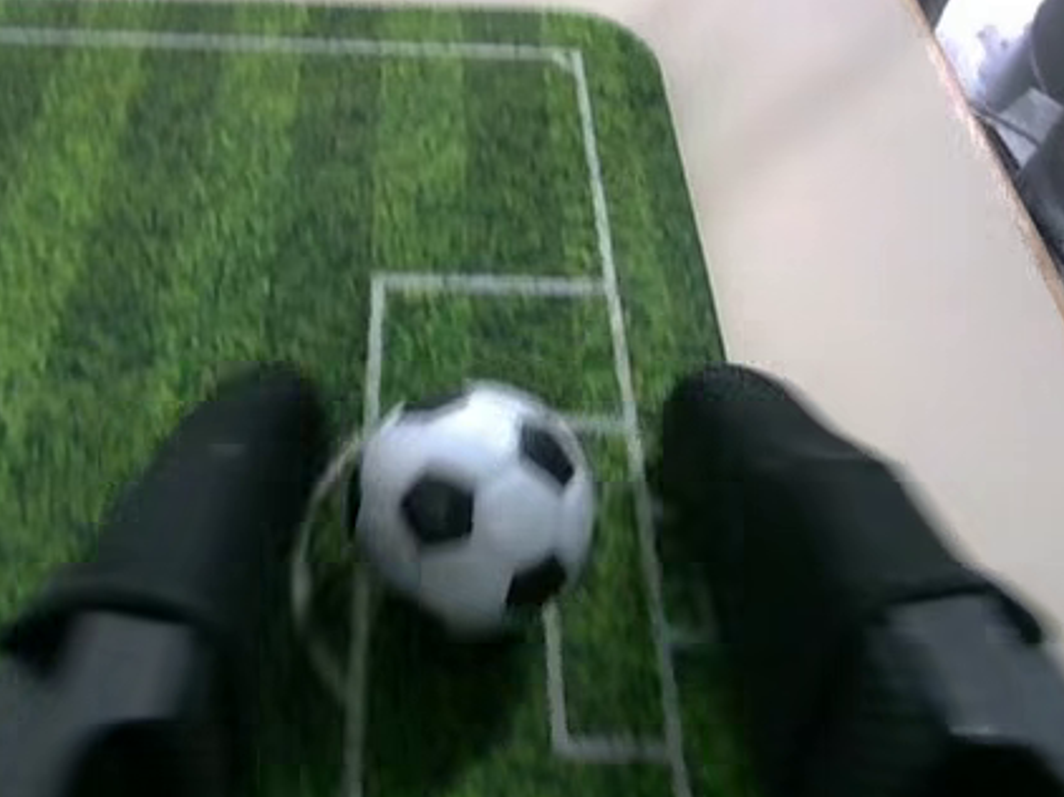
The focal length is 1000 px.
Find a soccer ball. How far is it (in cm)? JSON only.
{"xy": [475, 485], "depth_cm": 8.9}
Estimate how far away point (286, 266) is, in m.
0.127
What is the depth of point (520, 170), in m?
0.139
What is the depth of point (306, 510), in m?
0.103
